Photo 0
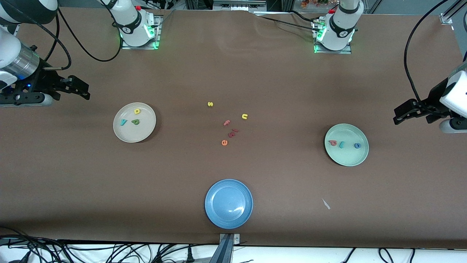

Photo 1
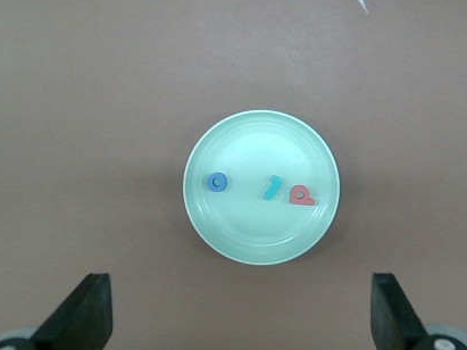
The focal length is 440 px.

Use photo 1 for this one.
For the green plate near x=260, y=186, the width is 0.20m.
